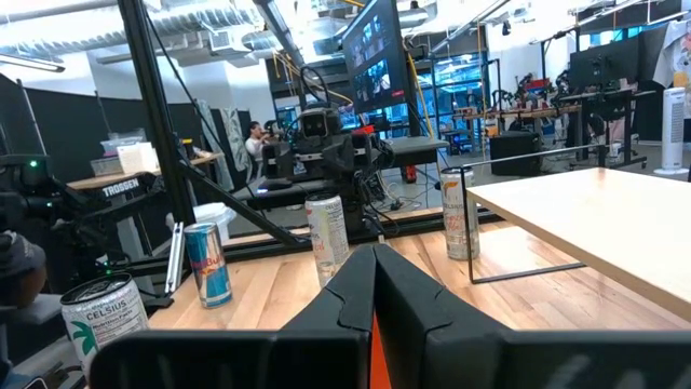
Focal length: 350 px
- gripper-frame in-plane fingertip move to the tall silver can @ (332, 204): left by 0.026 m / down by 0.129 m
